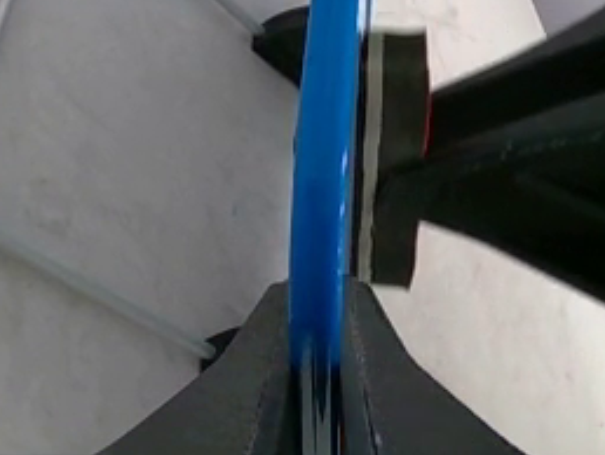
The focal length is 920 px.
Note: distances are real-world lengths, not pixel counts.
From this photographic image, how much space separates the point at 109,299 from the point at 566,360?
35.8cm

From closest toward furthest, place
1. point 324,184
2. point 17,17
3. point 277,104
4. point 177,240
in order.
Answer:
point 324,184
point 17,17
point 177,240
point 277,104

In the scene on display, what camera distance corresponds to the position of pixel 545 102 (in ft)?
0.838

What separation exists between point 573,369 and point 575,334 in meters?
0.031

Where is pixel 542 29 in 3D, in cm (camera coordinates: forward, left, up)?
(74.7, -19.8, 16.3)

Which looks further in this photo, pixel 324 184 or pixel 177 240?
pixel 177 240

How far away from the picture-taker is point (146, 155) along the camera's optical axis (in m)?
0.304

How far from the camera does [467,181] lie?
9.35 inches

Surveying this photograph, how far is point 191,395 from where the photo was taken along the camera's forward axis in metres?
0.097

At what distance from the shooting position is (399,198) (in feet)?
0.799

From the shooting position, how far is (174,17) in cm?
34.0

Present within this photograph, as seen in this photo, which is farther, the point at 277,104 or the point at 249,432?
the point at 277,104

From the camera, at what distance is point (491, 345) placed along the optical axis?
1.543ft

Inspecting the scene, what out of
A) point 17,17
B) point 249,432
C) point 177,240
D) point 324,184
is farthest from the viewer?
point 177,240

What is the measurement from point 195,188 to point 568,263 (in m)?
0.132

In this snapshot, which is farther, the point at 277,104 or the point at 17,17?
the point at 277,104

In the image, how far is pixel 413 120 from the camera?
239mm

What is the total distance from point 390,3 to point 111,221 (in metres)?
0.287

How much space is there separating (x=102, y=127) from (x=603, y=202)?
154mm

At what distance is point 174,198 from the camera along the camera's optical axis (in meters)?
0.308

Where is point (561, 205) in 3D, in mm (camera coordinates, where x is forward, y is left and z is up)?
(236, -67, 6)

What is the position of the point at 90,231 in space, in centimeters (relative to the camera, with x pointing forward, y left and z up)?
(27.3, 6.2, -0.1)

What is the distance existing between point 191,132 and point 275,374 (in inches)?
9.09
